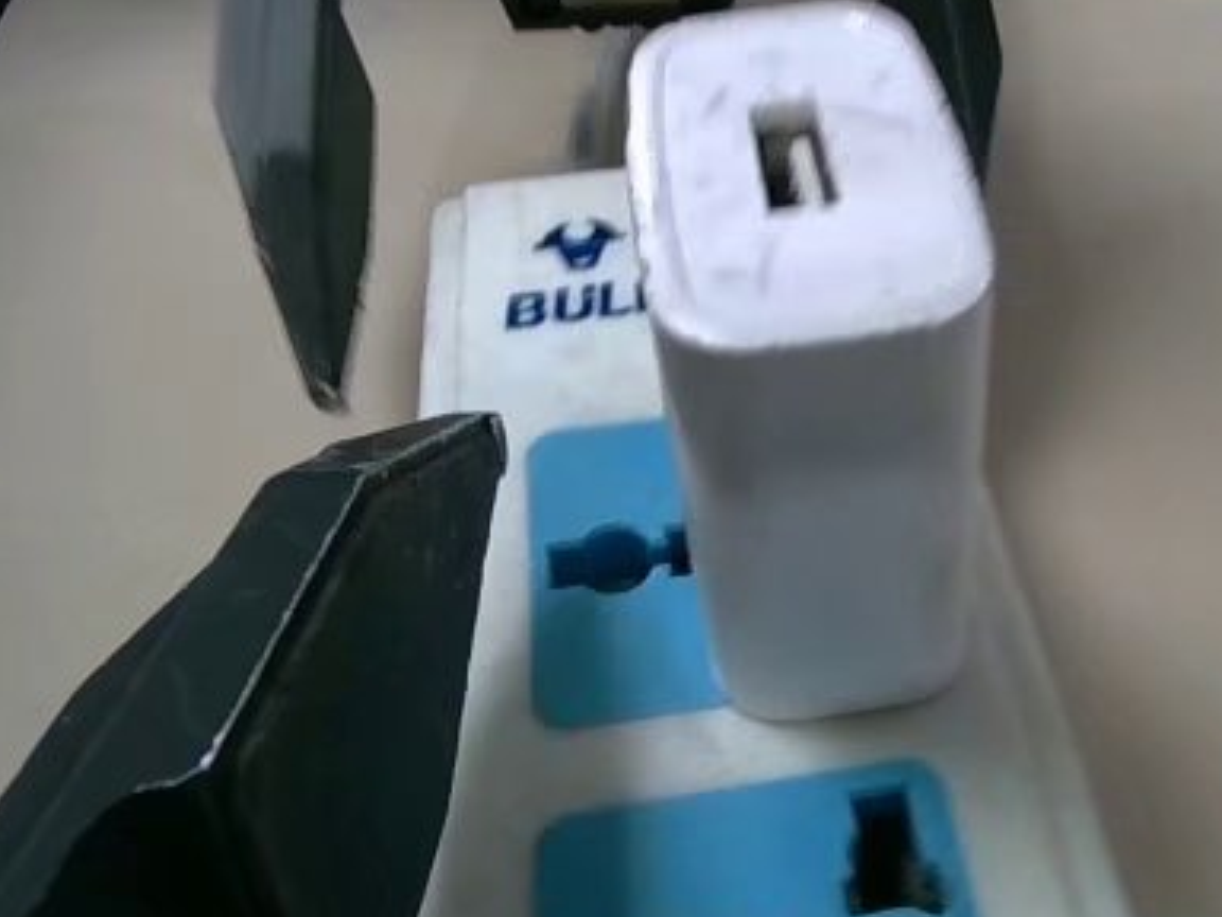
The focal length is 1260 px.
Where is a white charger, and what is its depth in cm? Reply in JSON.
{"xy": [803, 176], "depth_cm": 9.7}
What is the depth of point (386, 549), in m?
0.076
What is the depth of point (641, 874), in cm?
10.1
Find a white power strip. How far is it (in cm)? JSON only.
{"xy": [533, 319], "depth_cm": 14.4}
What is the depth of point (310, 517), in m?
0.072
